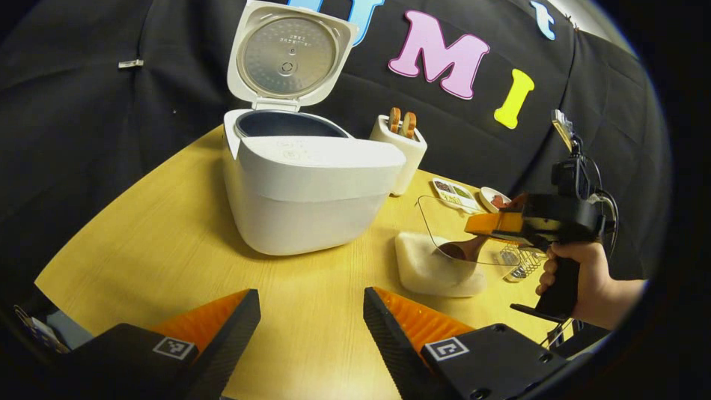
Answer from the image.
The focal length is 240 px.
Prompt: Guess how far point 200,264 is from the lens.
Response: Roughly 26.7 cm

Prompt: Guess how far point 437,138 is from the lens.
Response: Roughly 85.9 cm

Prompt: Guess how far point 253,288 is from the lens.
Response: Roughly 27.7 cm

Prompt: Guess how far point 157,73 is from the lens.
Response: Roughly 50.4 cm

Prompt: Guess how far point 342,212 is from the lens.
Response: Roughly 30.5 cm

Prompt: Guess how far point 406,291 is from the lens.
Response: Roughly 36.5 cm

